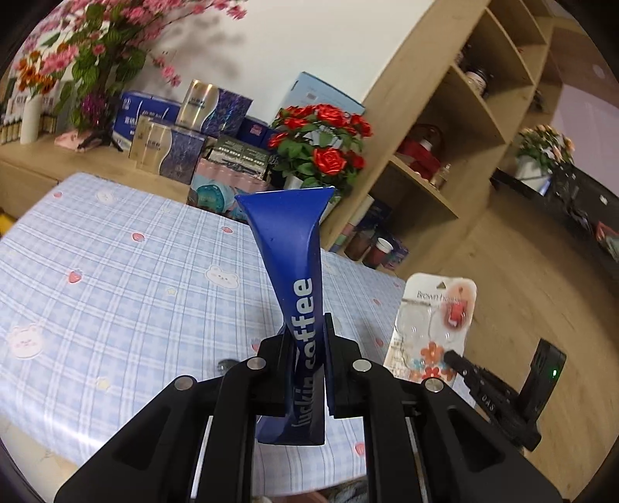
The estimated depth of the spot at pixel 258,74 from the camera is 26.5 inches.
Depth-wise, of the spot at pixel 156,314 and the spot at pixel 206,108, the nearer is the spot at pixel 156,314.
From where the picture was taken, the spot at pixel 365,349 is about 18.4 inches away.
